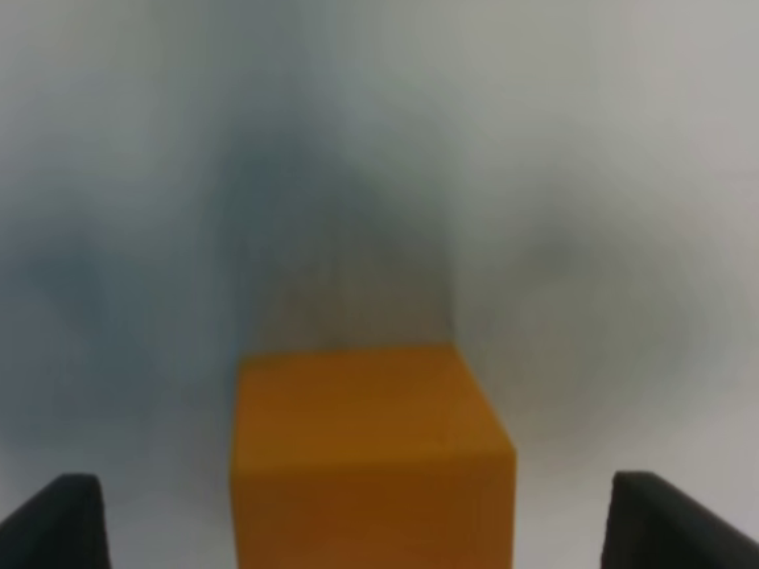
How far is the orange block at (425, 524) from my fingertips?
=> Around 1.3 cm.
